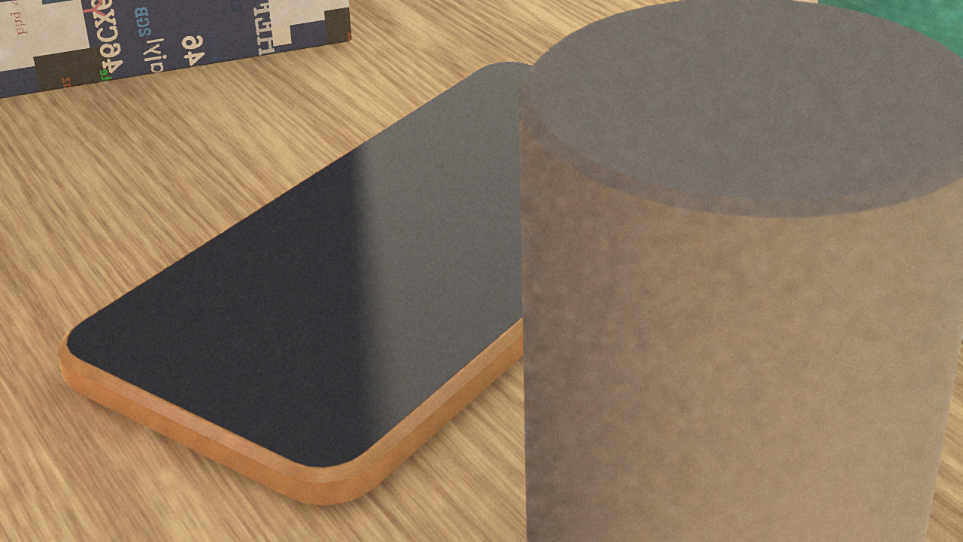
Say whether the point at (364, 158) sits closer to the lens than the phone at (334, 307) does.
(1) Yes
(2) No

2

How much is the distance from the phone at (334, 307) to the point at (576, 48)?
(1) 0.167 metres
(2) 0.263 metres
(3) 0.105 metres

3

So which is further, the point at (323, 183) or the point at (953, 415)?
(1) the point at (323, 183)
(2) the point at (953, 415)

1

